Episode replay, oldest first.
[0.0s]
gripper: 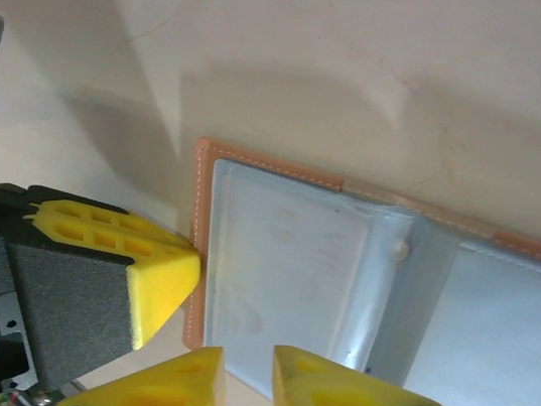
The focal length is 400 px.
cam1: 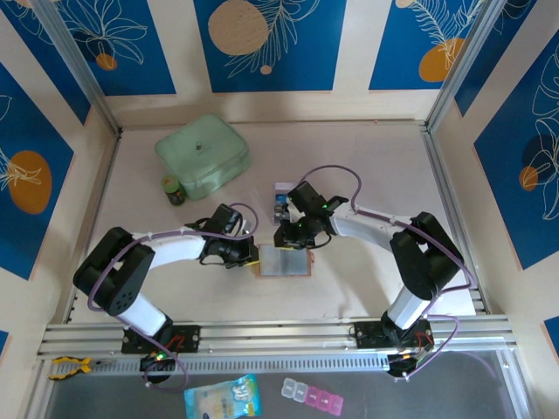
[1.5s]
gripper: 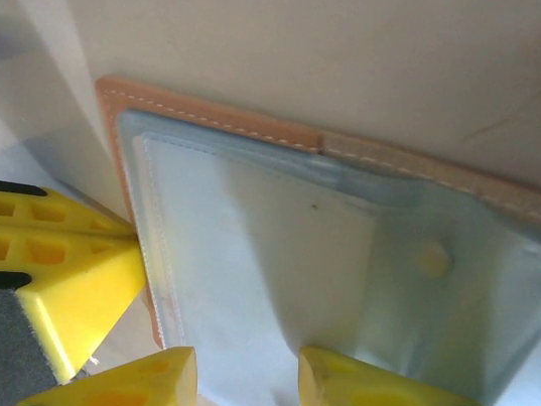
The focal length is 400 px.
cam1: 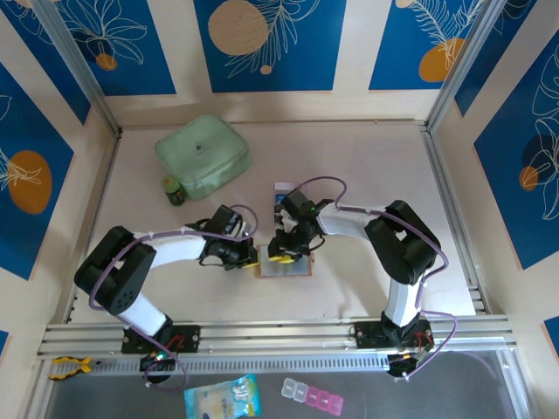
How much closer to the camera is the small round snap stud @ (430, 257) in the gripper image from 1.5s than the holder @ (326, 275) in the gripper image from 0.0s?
6.3 centimetres
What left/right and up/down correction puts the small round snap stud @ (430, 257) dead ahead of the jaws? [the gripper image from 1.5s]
Right: 2.9 centimetres, up: 3.9 centimetres
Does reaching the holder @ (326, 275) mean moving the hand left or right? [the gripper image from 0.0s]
Right
